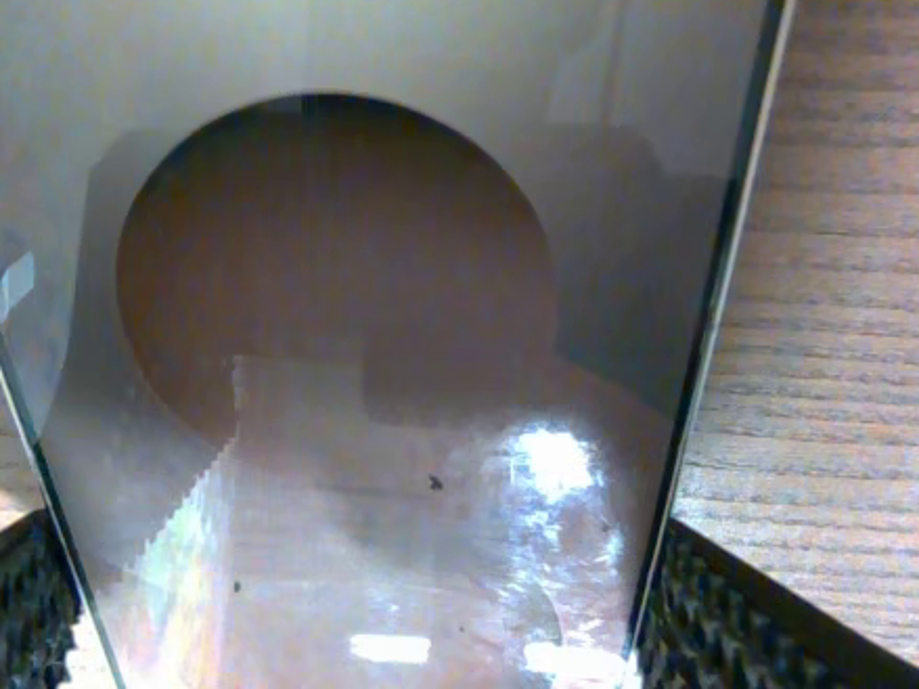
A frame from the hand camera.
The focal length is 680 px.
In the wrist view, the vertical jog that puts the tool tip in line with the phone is 5.4 centimetres up.
